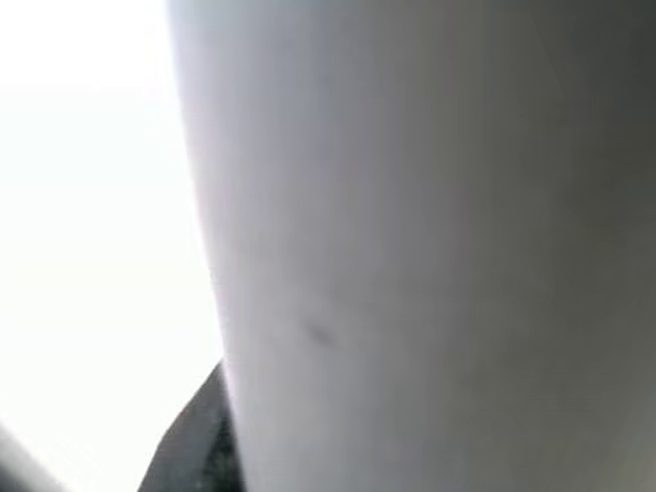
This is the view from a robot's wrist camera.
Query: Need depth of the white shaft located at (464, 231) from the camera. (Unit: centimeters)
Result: Looks like 4.5 centimeters.
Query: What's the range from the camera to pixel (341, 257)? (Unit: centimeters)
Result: 4.9 centimeters from the camera.
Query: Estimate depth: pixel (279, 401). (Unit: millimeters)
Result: Maybe 61 millimeters.
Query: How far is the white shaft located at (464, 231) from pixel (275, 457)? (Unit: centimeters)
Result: 3.8 centimeters
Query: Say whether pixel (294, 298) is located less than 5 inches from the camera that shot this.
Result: yes
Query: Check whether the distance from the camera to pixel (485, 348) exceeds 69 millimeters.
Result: no
